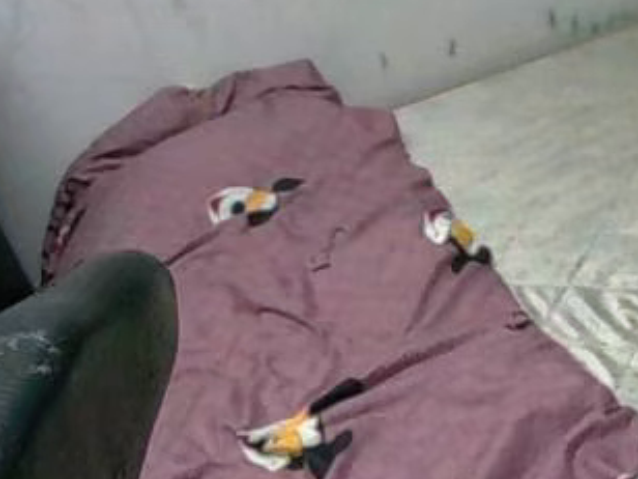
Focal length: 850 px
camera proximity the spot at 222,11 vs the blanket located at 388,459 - the blanket located at 388,459
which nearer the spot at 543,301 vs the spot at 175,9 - the spot at 543,301
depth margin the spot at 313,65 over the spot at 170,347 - 3.8 ft
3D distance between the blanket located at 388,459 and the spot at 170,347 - 1.7 ft
